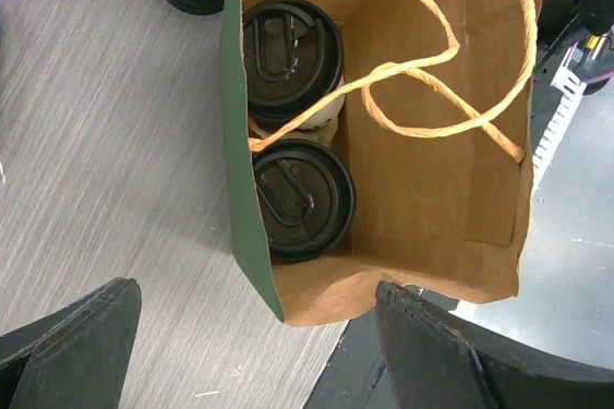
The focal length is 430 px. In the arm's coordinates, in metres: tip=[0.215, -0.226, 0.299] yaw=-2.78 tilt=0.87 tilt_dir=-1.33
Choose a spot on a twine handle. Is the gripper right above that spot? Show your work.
Twine handle: at (528, 65)
Spot straight below the gripper: (218, 247)
Error right in the image ≈ 0.098 m
Error up in the image ≈ 0.079 m
Image right, in the arm's axes = (cos(yaw), sin(yaw)) = (cos(-2.78), sin(-2.78)) = (-0.935, -0.354)
Image up, in the arm's axes = (-sin(yaw), cos(yaw)) = (0.354, -0.935)
Move = error right × image right + error up × image up = 0.098 × (-0.935, -0.354) + 0.079 × (0.354, -0.935) = (-0.064, -0.109) m
Goal = tip + move = (0.215, -0.226) + (-0.064, -0.109) = (0.151, -0.335) m
Length of the move = √((-0.064)² + (-0.109)²) = 0.126 m
Lined up (within 0.02 m)? 0.126 ≥ 0.02, so no
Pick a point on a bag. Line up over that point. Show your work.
Bag: at (441, 221)
Spot straight below the gripper: (218, 247)
Error right in the image ≈ 0.125 m
Error up in the image ≈ 0.023 m
Image right, in the arm's axes = (cos(yaw), sin(yaw)) = (cos(-2.78), sin(-2.78)) = (-0.935, -0.354)
Image up, in the arm's axes = (-sin(yaw), cos(yaw)) = (0.354, -0.935)
Move = error right × image right + error up × image up = 0.125 × (-0.935, -0.354) + 0.023 × (0.354, -0.935) = (-0.109, -0.066) m
Goal = tip + move = (0.215, -0.226) + (-0.109, -0.066) = (0.106, -0.292) m
Length of the move = √((-0.109)² + (-0.066)²) = 0.127 m
Lined up to begin with (within 0.02 m)? 0.127 ≥ 0.02, so no
